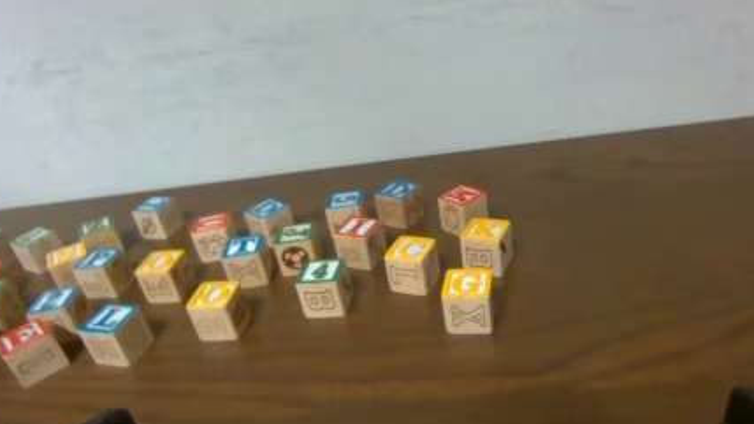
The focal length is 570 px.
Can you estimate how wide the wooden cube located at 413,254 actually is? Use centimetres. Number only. 3.7
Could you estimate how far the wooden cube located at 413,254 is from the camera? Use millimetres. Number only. 398
